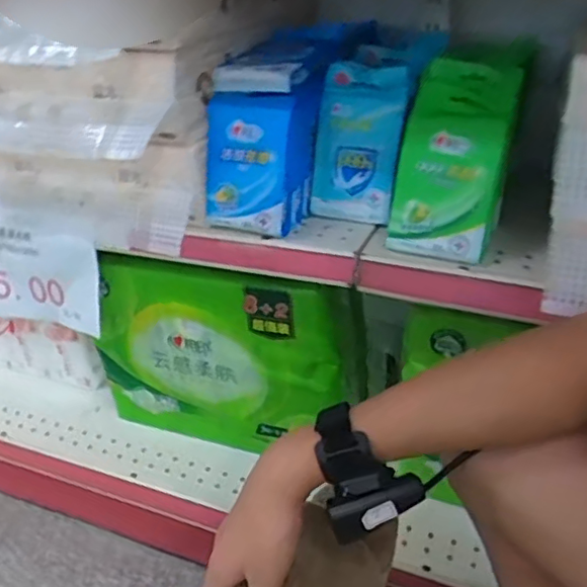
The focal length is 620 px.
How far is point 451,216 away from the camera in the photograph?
0.55 meters

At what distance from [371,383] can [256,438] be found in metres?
0.18

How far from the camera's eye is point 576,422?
0.40 metres

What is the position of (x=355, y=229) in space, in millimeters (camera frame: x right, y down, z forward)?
(62, -64, 621)

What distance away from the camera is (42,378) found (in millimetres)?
987

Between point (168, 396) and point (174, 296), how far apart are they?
0.576ft

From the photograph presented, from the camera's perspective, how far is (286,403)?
0.75 m

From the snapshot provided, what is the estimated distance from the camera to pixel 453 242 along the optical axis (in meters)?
0.55

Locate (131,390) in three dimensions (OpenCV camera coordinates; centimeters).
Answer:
(-22.4, 13.3, 85.3)

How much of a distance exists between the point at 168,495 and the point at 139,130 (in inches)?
18.45

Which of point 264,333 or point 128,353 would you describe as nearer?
point 264,333

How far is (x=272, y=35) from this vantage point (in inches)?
26.35

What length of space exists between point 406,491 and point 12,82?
544mm

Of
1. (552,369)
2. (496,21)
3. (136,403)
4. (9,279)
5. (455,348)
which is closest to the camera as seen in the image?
(552,369)

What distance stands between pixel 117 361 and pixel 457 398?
0.55 metres

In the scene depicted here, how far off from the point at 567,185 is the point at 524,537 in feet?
0.92

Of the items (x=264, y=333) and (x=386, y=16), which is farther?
(x=386, y=16)

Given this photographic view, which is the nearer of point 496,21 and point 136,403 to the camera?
point 496,21

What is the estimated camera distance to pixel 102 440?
867 mm

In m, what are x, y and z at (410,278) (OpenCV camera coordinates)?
(0.104, -0.013, 0.552)

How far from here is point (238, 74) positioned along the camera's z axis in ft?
1.98

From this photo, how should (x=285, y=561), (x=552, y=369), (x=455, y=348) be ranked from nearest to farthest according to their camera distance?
(x=552, y=369) → (x=285, y=561) → (x=455, y=348)

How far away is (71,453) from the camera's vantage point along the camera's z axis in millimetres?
853
